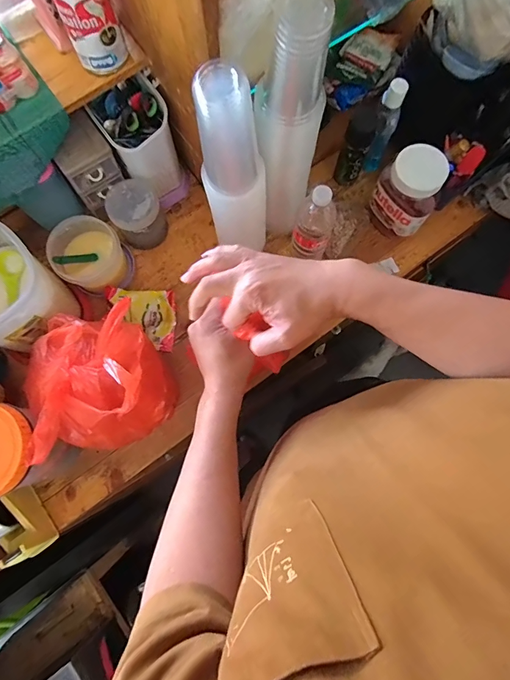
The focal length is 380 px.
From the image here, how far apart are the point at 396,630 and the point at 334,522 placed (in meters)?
0.082

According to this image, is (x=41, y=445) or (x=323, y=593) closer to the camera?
(x=323, y=593)

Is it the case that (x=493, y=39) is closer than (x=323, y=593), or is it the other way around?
(x=323, y=593)

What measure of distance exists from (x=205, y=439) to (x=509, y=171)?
0.714 metres

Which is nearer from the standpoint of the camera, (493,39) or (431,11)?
(493,39)

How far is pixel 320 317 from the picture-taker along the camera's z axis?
35.1 cm

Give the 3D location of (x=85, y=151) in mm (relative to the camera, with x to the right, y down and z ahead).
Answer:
(-277, -308, 615)

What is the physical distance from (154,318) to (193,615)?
491mm

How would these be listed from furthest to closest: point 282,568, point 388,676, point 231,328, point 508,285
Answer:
1. point 508,285
2. point 231,328
3. point 282,568
4. point 388,676

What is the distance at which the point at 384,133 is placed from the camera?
683 millimetres

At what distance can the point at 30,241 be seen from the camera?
0.692 m

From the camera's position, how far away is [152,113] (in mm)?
611

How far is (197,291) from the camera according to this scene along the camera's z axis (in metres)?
0.377

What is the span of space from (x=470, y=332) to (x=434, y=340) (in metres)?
0.031

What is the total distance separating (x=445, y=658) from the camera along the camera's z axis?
15.5 cm

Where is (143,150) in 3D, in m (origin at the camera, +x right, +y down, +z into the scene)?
(-0.181, -0.307, 0.611)

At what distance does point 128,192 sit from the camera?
66.5cm

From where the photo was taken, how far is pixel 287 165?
1.913ft

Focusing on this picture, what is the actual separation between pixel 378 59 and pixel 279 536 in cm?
86.0

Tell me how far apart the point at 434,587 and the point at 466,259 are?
112.1 cm

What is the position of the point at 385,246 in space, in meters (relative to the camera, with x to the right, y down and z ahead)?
(0.254, -0.182, 0.736)

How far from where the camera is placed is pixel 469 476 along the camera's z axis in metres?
0.240

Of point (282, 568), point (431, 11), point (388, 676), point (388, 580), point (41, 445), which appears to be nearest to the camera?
point (388, 676)
